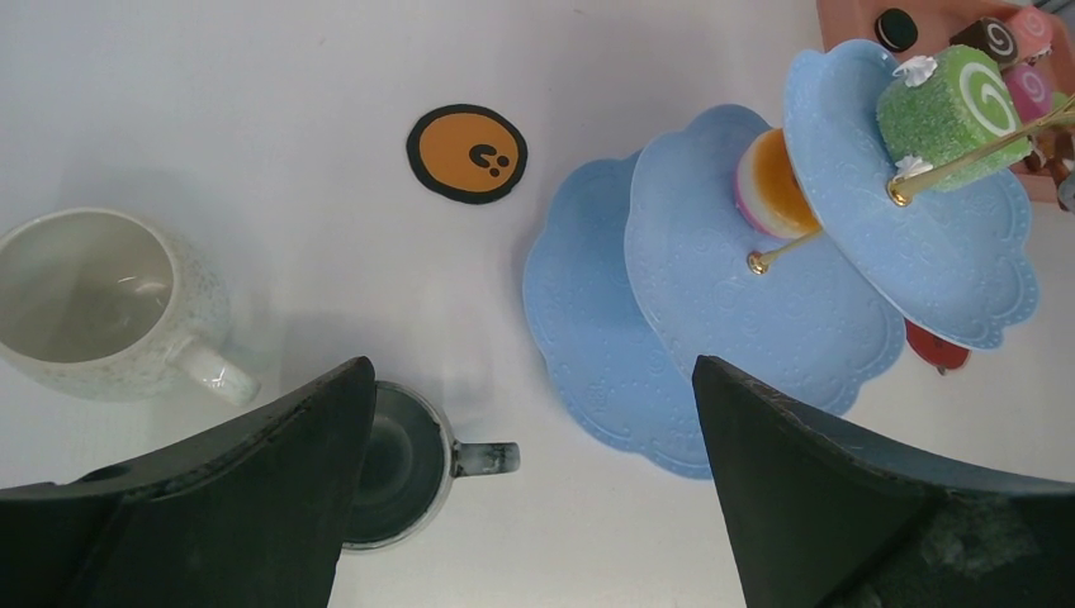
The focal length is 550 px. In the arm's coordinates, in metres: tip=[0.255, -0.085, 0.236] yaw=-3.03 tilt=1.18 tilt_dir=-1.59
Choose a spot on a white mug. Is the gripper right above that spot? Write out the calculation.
White mug: at (113, 297)
Where the gripper would land: (434, 423)
Error right in the image ~ -0.188 m
Error up in the image ~ 0.067 m
Image right, in the arm's axes = (cos(yaw), sin(yaw)) = (cos(-3.03), sin(-3.03)) = (-0.994, -0.111)
Image up, in the arm's axes = (-sin(yaw), cos(yaw)) = (0.111, -0.994)
Move = error right * image right + error up * image up = -0.188 * (-0.994, -0.111) + 0.067 * (0.111, -0.994) = (0.194, -0.046) m
Target = tip + move = (0.255, -0.085) + (0.194, -0.046) = (0.449, -0.131) m
Distance to move = sqrt(0.194**2 + (-0.046)**2) = 0.199 m
Lined up (within 0.02 m)? 0.199 >= 0.02, so no
